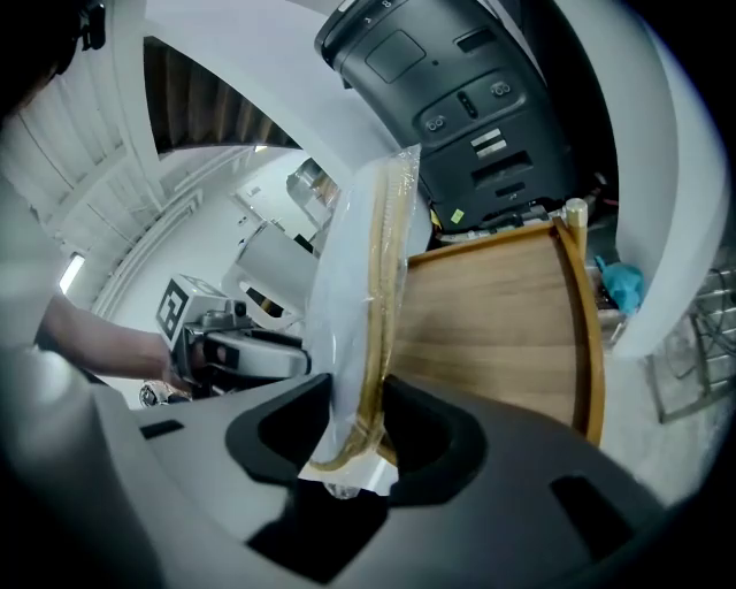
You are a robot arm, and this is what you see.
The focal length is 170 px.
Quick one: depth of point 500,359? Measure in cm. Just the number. 13.0
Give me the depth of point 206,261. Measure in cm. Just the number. 207.7
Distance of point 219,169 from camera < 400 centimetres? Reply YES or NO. YES
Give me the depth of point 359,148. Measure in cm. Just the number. 57.9
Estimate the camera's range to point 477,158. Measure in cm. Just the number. 40.0
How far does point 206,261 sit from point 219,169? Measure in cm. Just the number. 158.0
